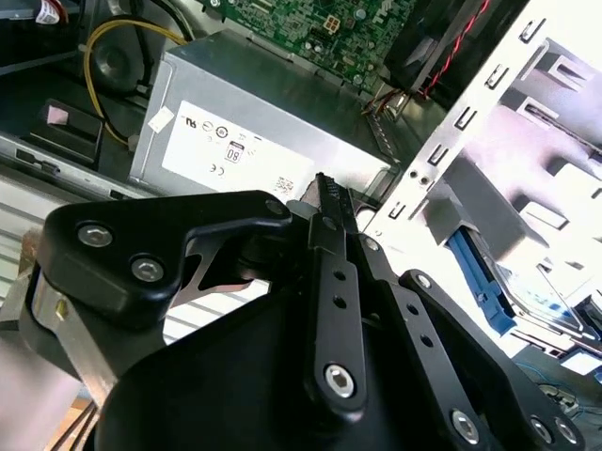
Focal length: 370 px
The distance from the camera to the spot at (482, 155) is 361 mm.
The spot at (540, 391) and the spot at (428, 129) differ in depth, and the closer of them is the spot at (540, 391).
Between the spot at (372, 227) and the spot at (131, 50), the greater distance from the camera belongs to the spot at (131, 50).
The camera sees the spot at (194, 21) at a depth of 308 mm.
